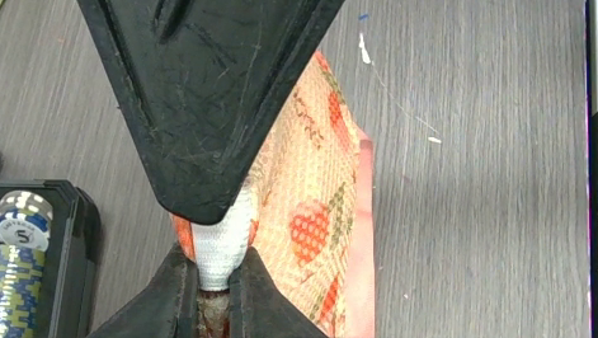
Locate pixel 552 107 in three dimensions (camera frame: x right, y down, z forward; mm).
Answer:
(171, -41, 404)

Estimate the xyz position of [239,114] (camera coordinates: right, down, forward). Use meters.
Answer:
(-0.011, -0.009, 0.095)

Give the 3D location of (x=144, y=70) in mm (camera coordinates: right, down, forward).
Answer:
(-26, -17, 90)

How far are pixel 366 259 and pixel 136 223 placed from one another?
0.168m

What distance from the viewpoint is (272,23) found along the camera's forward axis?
0.298ft

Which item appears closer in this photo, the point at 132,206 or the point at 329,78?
the point at 329,78

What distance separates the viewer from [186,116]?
0.308 ft

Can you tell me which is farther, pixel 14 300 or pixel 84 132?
pixel 84 132

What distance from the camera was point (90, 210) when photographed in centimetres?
36.5

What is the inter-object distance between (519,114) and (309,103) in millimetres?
269

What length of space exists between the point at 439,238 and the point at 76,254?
241 mm

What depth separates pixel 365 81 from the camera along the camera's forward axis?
1.386 ft

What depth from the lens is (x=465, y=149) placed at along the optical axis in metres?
0.398

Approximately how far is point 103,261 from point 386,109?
0.771 ft

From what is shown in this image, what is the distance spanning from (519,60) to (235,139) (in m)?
0.370

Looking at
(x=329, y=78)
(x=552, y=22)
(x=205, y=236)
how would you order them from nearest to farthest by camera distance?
(x=205, y=236), (x=329, y=78), (x=552, y=22)

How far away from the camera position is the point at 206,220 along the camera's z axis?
10.2 centimetres

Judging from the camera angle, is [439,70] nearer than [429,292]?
No

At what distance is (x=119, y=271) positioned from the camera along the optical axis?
1.258ft

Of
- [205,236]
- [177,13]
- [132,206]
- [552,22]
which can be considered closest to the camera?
[177,13]

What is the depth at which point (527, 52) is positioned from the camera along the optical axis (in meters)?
0.420

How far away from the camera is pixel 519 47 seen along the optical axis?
42.2 centimetres

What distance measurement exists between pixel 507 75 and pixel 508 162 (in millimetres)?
66
